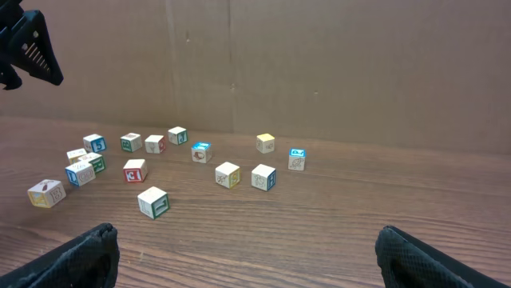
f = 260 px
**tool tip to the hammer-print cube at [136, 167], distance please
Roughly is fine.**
402 mm

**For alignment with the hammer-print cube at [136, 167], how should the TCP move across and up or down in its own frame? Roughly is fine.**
left by 203 mm, down by 151 mm

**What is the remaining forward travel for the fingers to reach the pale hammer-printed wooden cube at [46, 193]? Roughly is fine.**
242 mm

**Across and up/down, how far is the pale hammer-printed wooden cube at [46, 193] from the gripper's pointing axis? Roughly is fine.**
left by 309 mm, down by 155 mm

